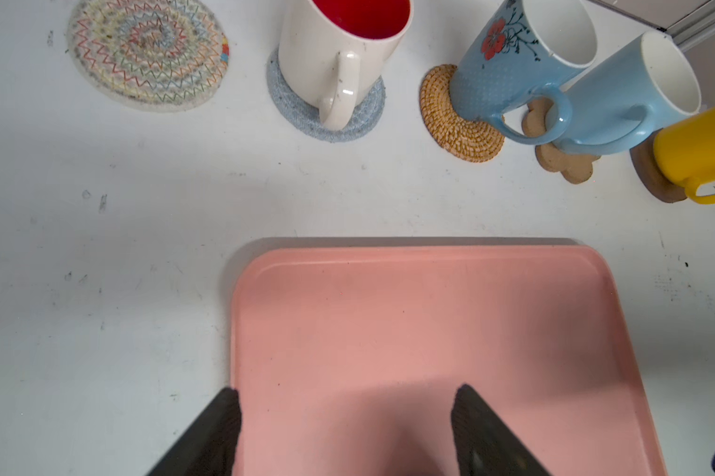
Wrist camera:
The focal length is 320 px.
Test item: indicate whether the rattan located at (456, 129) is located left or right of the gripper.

right

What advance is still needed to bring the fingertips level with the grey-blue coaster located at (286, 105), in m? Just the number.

0.211

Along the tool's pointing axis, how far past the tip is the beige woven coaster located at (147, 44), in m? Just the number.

0.201

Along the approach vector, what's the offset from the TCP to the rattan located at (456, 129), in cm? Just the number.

26.7

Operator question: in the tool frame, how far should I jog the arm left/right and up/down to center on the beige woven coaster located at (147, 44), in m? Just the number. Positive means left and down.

(+0.145, -0.090)

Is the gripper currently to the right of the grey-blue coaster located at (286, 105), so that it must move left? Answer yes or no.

yes

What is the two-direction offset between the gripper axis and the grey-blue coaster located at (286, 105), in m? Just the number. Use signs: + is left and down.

(+0.047, -0.049)

